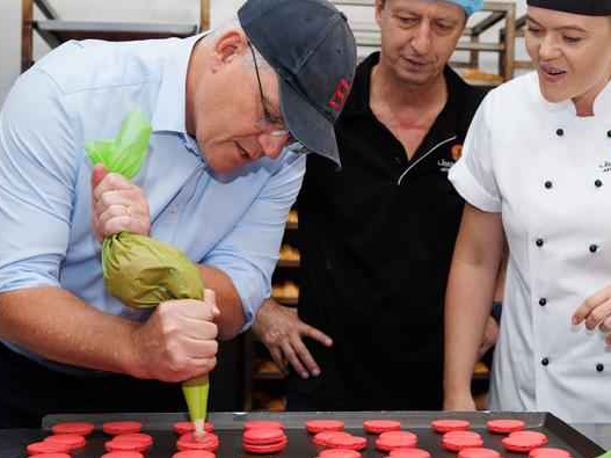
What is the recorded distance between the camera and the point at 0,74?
4.16m

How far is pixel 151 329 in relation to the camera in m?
1.44

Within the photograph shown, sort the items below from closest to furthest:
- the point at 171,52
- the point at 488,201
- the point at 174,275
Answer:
the point at 174,275
the point at 171,52
the point at 488,201

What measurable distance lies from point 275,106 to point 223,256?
0.43m

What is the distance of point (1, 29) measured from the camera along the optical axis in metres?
4.14

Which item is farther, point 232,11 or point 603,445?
point 232,11

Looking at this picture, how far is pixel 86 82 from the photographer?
1.64 m

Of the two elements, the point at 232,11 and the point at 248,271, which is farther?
the point at 232,11

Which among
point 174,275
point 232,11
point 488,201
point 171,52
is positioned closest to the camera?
point 174,275

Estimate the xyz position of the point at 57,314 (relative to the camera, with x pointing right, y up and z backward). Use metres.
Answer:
(-0.40, -0.14, -1.49)

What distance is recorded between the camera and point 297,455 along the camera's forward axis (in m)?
1.44

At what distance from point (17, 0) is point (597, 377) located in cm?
323

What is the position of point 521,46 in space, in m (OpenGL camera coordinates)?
(1.01, 0.86, -4.26)

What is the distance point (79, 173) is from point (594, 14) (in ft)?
3.36

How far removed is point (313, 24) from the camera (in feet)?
4.88

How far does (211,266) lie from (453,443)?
1.98 ft

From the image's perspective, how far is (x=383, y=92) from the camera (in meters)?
2.38

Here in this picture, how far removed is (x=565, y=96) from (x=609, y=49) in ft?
0.41

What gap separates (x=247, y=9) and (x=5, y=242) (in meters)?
0.56

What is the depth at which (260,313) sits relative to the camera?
2382 millimetres

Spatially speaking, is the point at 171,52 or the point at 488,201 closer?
the point at 171,52

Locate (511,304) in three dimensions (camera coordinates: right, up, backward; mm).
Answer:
(464, -169, -2039)

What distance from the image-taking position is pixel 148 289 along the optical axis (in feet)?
4.59
